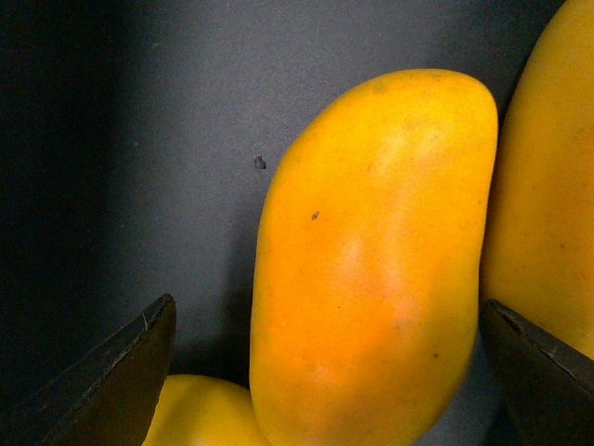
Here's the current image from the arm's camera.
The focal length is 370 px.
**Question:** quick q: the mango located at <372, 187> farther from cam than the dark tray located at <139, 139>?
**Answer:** no

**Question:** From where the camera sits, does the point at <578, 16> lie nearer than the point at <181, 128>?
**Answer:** yes

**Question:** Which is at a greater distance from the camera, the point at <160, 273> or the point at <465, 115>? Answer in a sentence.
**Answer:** Of the two, the point at <160, 273> and the point at <465, 115>, the farther is the point at <160, 273>.

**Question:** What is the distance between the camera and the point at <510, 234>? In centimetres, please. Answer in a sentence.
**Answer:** The point at <510, 234> has a depth from the camera of 9.4 centimeters.

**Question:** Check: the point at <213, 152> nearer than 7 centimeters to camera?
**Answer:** no

